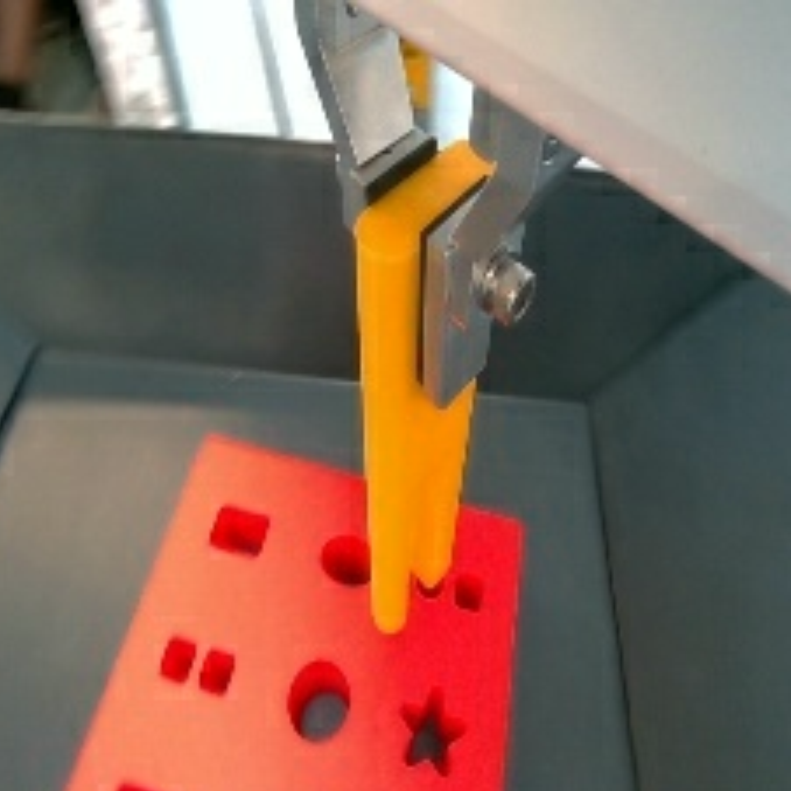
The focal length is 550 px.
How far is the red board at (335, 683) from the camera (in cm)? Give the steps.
Actual size ~ 23.0 cm
Opposite edges: (117, 666), (508, 697)
Size in pixels = sqrt((508 - 117)**2 + (697 - 666)**2) = 392 px
Depth = focal length * actual size / size in pixels = 550 * 23.0 / 392 = 32.3 cm
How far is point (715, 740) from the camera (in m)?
0.317
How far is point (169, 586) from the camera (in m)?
0.342
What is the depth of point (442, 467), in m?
0.184
